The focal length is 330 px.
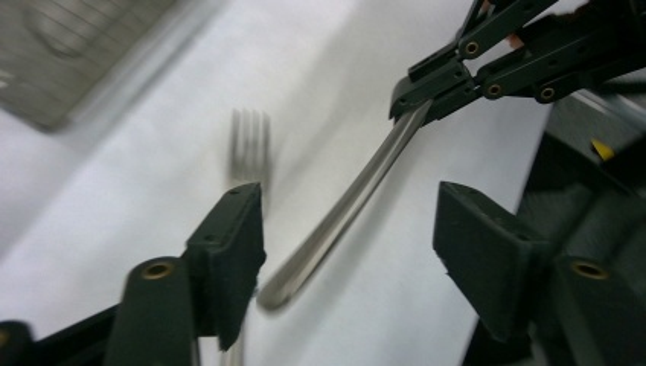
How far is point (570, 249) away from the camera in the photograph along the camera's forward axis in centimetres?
27.6

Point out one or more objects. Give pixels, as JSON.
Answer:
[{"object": "thin metal handle", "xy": [346, 205]}]

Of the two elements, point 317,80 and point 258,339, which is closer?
point 258,339

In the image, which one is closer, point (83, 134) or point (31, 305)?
point (31, 305)

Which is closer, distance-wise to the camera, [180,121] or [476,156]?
[180,121]

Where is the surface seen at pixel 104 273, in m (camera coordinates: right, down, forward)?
(-0.113, 0.046, 0.169)

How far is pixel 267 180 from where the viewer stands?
197mm

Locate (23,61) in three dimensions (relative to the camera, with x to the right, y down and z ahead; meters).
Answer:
(-0.133, -0.054, 0.146)

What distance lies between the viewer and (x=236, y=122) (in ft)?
0.669

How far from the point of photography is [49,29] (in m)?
0.148

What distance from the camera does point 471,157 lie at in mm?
224

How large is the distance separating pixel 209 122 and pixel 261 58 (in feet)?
0.187

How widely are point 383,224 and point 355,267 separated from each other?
31mm

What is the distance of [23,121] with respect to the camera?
0.602ft

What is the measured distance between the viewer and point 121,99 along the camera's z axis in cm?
19.6

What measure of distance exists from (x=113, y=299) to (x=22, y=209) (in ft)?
0.223

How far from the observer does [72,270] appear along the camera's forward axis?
0.167 metres

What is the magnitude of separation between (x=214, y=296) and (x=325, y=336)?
128 millimetres
